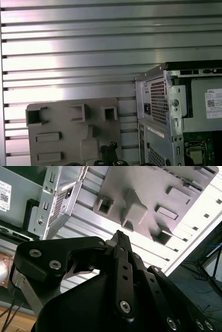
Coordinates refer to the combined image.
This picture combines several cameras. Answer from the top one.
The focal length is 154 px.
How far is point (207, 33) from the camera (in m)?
0.384
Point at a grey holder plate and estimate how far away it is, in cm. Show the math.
Position in the image: (71, 133)
Endpoints: (28, 142), (120, 132)
Apparent size = √((120 - 28)² + (142 - 132)²) = 93 px
Physical size ≈ 21.9 cm
Distance = focal length × physical size / apparent size = 154 × 21.9 / 93 = 36.3 cm
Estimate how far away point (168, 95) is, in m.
0.207
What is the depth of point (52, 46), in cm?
37.5
